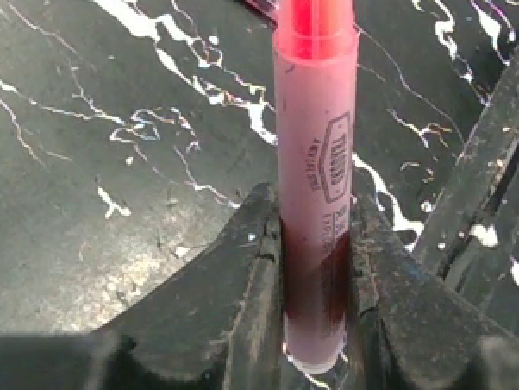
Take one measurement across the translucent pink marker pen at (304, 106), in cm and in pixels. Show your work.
Real size ≈ 1.0 cm
Endpoints: (277, 108), (354, 105)
Apparent size = √((354 − 277)² + (108 − 105)²) = 77 px
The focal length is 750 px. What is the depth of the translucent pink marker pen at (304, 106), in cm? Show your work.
Distance = focal length × real size / apparent size = 750 × 1.0 / 77 = 9.7 cm
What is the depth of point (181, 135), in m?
0.32
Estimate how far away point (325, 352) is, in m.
0.13
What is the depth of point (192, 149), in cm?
32.4
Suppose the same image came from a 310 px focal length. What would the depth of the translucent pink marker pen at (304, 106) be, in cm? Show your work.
Distance = focal length × real size / apparent size = 310 × 1.0 / 77 = 4.0 cm
